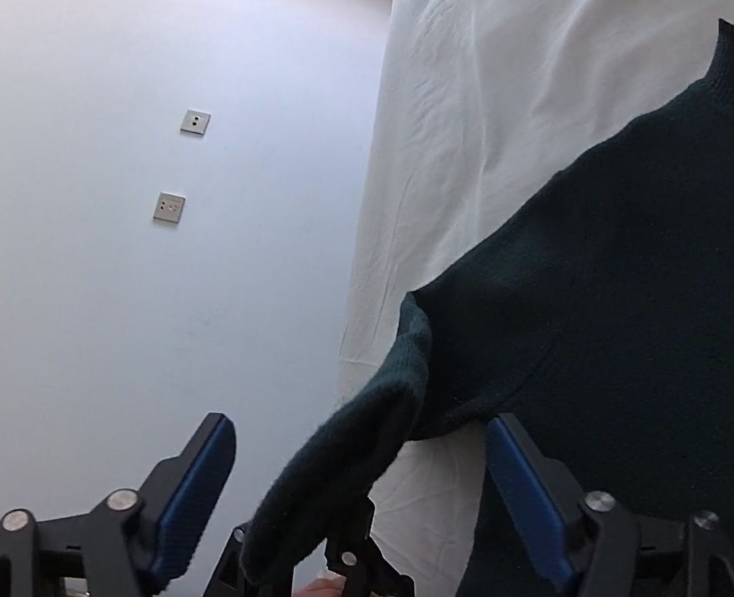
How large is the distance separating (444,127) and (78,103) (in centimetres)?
144.6

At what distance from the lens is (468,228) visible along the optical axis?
14.93 inches

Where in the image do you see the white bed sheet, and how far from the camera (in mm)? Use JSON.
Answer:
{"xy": [524, 43], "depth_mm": 333}

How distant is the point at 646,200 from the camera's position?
0.192 metres

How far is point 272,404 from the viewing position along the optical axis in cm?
131.1

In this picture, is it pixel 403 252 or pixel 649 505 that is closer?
pixel 649 505

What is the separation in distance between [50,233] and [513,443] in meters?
1.467

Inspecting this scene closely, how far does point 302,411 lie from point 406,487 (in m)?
1.043

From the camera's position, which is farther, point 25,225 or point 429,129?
point 25,225

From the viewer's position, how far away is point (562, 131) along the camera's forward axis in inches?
11.07

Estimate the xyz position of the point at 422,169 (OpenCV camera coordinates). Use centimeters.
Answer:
(6.9, -15.9, 48.7)

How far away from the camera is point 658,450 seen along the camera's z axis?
0.518 ft

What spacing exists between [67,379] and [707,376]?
1431mm

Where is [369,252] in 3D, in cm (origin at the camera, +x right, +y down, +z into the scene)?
(0.4, -6.4, 57.2)

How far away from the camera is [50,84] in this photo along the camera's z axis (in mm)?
1076

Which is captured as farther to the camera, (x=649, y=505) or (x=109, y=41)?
(x=109, y=41)

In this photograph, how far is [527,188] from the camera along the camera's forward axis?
12.24 inches

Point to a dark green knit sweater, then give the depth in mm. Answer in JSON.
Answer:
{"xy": [692, 278], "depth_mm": 162}

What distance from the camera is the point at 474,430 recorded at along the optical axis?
0.304 m
